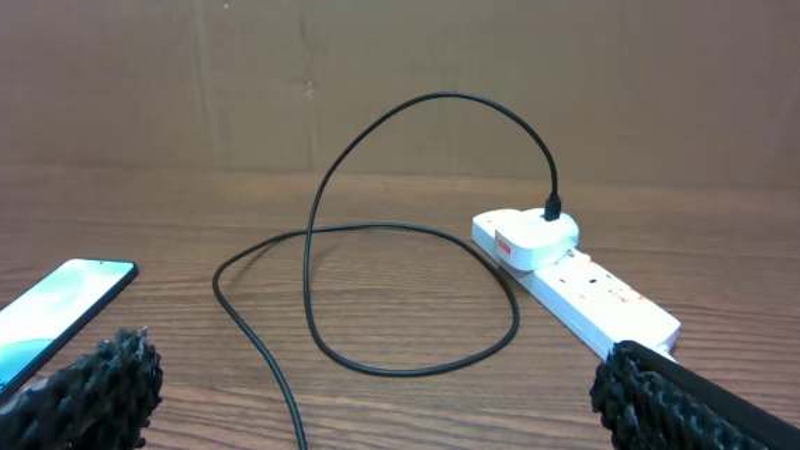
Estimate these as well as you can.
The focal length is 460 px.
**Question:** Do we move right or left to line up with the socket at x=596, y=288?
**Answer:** right

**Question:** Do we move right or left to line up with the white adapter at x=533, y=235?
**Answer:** right

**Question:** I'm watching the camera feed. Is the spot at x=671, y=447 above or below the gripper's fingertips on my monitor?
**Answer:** below

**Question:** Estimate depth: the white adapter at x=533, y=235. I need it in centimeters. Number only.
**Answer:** 38.6

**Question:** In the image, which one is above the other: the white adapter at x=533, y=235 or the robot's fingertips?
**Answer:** the white adapter at x=533, y=235

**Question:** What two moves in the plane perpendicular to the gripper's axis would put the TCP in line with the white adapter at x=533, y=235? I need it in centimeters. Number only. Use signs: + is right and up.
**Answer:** 12.1, -12.0

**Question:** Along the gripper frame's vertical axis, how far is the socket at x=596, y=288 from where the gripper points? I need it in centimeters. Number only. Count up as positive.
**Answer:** -14.9

